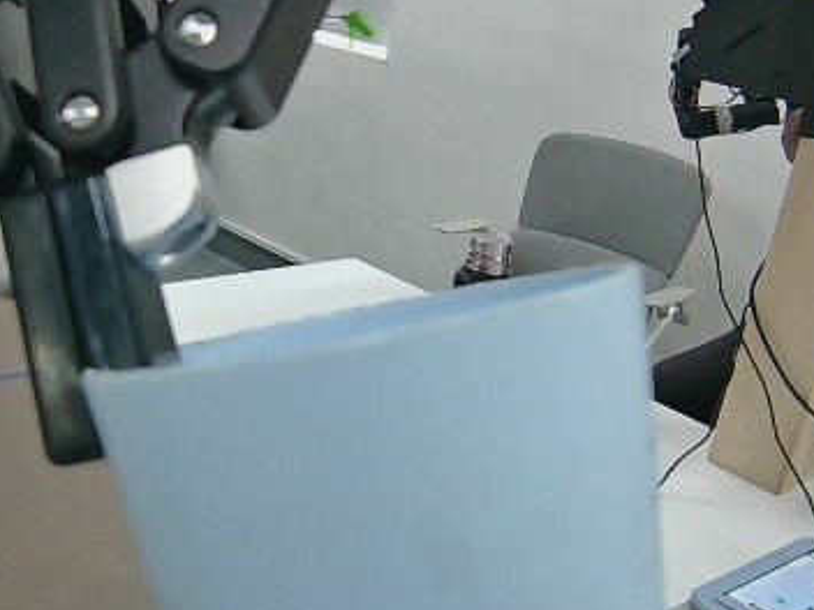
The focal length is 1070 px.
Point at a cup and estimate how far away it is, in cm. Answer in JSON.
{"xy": [401, 606], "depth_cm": 18.3}
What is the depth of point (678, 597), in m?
1.002
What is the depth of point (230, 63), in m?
0.179
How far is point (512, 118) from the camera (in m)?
3.006
